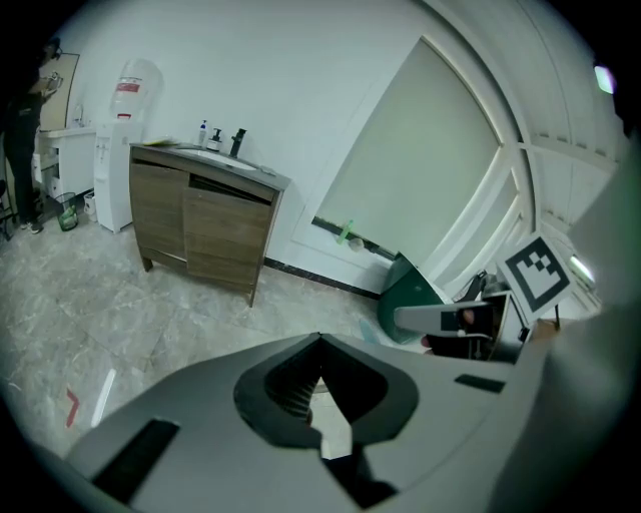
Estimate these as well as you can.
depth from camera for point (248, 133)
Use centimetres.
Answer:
74.2 centimetres
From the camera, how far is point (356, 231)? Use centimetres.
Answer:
140.9 centimetres
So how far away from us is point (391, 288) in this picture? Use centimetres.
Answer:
123.6 centimetres
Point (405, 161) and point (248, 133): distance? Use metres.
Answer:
1.222 metres
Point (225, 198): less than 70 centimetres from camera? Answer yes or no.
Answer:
Yes
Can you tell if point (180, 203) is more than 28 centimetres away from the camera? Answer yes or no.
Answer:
Yes
